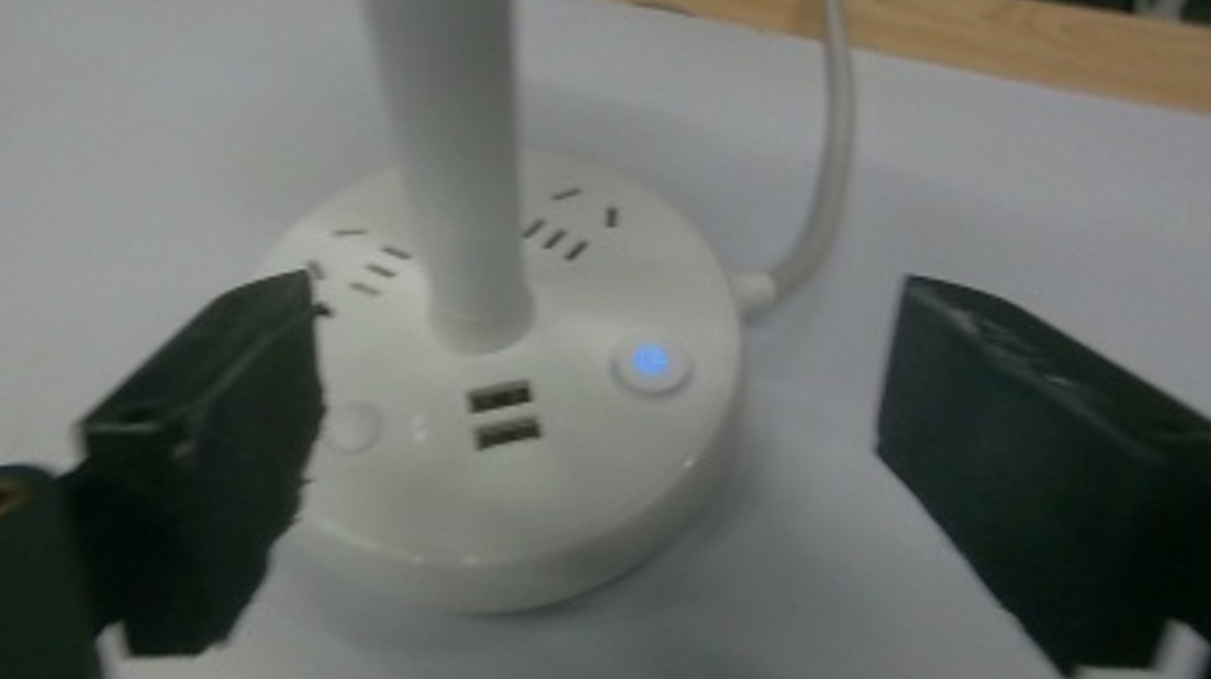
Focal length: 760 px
What width must the gripper clear to close on the round button located at (652, 358)?
0.016 m
What is the depth value of the round button located at (652, 358)?
0.163 m
